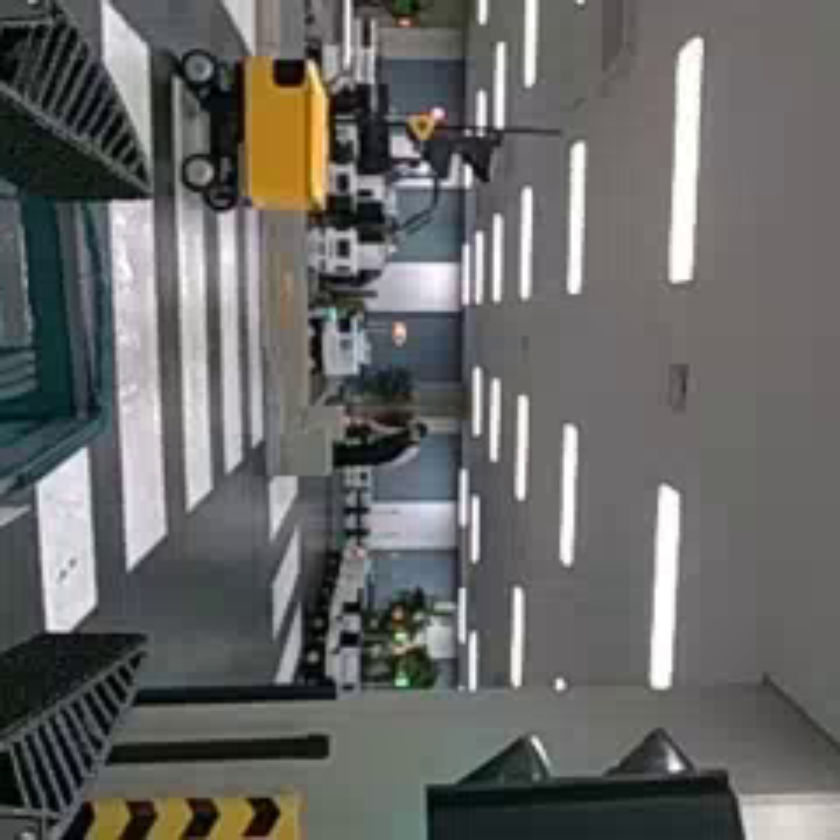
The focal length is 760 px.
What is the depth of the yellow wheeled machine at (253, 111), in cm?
376.4
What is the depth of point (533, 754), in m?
1.91
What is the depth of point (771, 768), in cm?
257.1
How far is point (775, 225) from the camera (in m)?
3.18
